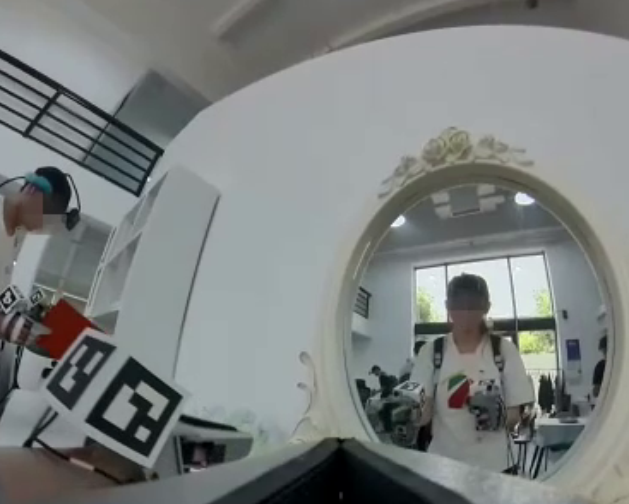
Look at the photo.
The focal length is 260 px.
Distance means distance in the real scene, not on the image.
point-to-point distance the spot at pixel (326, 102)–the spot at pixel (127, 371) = 1.118 metres
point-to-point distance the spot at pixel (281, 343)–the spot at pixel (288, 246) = 0.270 metres
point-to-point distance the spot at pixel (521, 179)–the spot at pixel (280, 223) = 0.620 metres
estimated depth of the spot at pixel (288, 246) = 0.714 metres
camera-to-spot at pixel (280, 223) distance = 0.789 metres
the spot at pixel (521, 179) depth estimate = 0.388 metres
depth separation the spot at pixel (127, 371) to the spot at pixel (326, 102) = 0.875 metres
